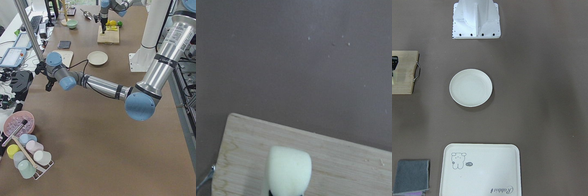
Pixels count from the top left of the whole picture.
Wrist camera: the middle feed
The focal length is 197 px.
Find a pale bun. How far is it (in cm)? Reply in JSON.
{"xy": [288, 168], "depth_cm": 14.8}
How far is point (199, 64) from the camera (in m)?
0.25
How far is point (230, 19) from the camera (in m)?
0.25
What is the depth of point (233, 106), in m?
0.25
